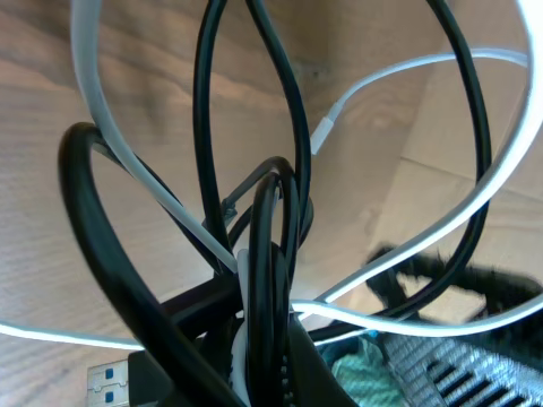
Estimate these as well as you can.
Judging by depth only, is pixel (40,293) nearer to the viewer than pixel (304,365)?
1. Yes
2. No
2
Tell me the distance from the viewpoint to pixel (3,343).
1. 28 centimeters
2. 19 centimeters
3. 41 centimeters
2
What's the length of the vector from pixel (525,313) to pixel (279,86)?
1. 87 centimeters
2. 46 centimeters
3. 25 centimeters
3
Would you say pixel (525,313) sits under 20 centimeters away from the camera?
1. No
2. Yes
2
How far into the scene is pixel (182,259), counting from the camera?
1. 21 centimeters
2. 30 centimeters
2
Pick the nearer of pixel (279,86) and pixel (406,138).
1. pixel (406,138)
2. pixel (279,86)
2
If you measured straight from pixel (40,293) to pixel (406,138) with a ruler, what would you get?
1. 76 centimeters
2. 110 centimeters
1
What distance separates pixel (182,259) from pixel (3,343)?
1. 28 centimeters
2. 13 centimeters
2
